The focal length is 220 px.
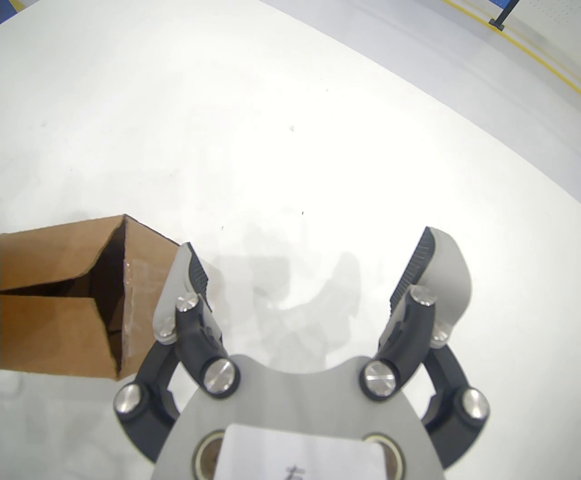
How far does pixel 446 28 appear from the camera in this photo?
161.5 centimetres

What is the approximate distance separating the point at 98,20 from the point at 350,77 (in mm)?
386

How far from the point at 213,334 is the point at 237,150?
0.199 metres

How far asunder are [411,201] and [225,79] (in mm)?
268

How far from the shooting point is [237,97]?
261mm

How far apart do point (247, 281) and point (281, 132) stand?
0.555 ft

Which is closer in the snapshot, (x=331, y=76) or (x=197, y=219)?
(x=197, y=219)

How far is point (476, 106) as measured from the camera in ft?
4.288

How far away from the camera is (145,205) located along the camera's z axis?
200 mm

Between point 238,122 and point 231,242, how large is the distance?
5.61 inches

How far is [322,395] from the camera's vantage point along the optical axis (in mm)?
53

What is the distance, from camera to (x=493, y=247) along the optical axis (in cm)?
23.0

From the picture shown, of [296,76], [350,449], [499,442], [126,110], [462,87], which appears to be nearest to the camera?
[350,449]

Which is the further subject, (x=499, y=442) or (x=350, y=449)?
(x=499, y=442)

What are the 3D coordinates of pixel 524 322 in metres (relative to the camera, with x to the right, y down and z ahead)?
(0.230, 0.100, 0.203)

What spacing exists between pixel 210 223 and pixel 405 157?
0.229 meters

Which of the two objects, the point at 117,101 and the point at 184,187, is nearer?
the point at 184,187

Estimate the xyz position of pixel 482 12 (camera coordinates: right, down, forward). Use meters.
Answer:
(1.638, -1.851, 1.736)

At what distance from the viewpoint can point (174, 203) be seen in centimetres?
20.5

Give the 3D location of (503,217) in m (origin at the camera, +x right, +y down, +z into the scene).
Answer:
(0.242, -0.007, 0.245)

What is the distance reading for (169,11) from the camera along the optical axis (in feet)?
1.007

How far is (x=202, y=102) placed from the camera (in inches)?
9.89

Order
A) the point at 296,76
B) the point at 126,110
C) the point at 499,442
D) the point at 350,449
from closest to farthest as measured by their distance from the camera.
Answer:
the point at 350,449 < the point at 499,442 < the point at 126,110 < the point at 296,76
